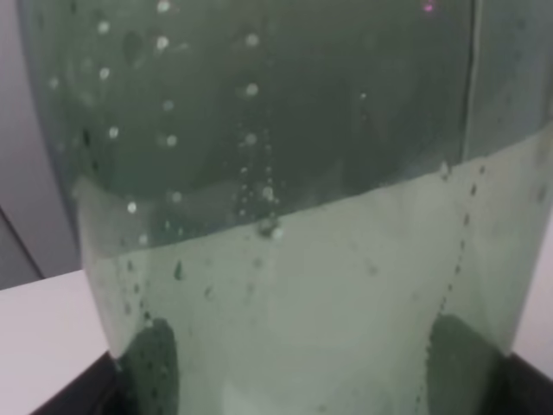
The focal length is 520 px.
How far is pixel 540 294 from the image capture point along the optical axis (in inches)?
8.80

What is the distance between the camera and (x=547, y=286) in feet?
0.743

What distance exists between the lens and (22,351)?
0.787ft

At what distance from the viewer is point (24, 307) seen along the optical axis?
263 millimetres

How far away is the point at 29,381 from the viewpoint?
22.6cm

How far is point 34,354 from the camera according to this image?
23.7cm

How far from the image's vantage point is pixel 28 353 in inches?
9.39

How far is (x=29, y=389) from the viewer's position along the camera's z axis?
0.222 meters

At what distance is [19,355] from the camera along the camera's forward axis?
23.8 cm
